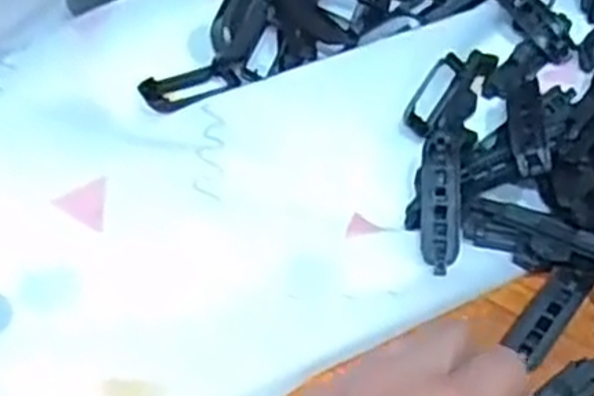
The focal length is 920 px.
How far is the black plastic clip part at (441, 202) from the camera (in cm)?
44.6
